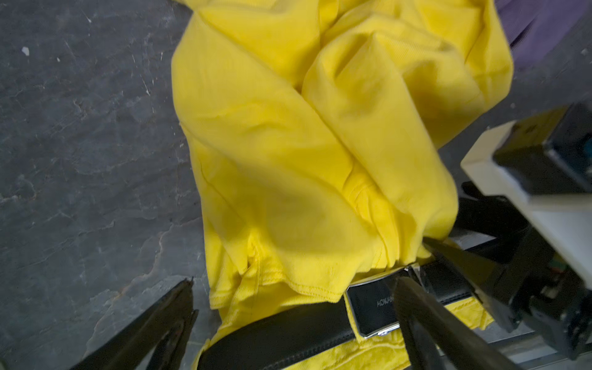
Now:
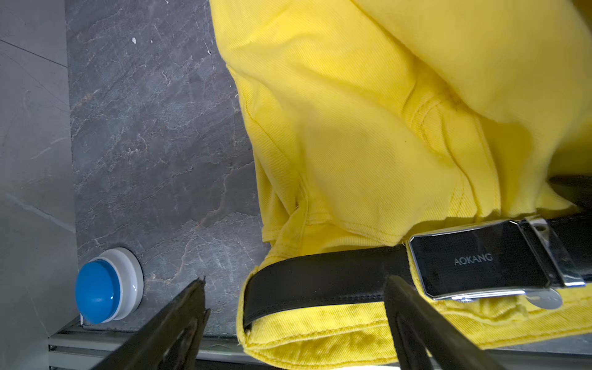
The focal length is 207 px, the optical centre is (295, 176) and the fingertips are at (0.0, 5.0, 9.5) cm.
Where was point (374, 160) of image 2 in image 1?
[325, 232]
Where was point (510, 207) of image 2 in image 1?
[404, 259]
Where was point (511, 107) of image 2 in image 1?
[408, 206]
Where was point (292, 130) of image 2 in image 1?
[251, 197]
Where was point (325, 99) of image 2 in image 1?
[290, 182]
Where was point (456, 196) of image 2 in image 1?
[376, 255]
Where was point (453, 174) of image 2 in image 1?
[375, 239]
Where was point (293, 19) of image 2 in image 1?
[266, 110]
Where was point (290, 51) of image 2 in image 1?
[261, 136]
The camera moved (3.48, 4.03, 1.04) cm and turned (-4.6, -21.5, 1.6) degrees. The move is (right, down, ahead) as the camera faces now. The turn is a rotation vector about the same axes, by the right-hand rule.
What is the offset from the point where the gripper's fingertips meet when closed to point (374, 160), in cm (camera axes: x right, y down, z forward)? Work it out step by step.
Same point in image 1: (325, 232)
Lens distortion: small, but non-square pixels can throw off triangulation
Depth by eye ≈ 15.0 cm
Right of the camera = (x − centre x) × depth ÷ focal length = (374 − 295) × 15.0 ÷ 207 = 5.7 cm
Down from the camera = (y − centre y) × depth ÷ focal length = (160 − 176) × 15.0 ÷ 207 = -1.2 cm
Offset = (right, down, depth) − fingertips = (5.7, -1.2, 15.0) − (0.0, 5.0, 9.5) = (5.7, -6.2, 5.5) cm
Between the fingers? no
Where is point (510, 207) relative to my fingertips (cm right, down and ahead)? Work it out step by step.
Same point in image 1: (404, 259)
Lens distortion: small, but non-square pixels can throw off triangulation
Depth by eye ≈ 15.0 cm
Right of the camera = (x − centre x) × depth ÷ focal length = (510 − 295) × 15.0 ÷ 207 = 15.6 cm
Down from the camera = (y − centre y) × depth ÷ focal length = (207 − 176) × 15.0 ÷ 207 = 2.2 cm
Offset = (right, down, depth) − fingertips = (15.6, 2.2, 15.0) − (0.0, 5.0, 9.5) = (15.6, -2.8, 5.5) cm
Between the fingers? no
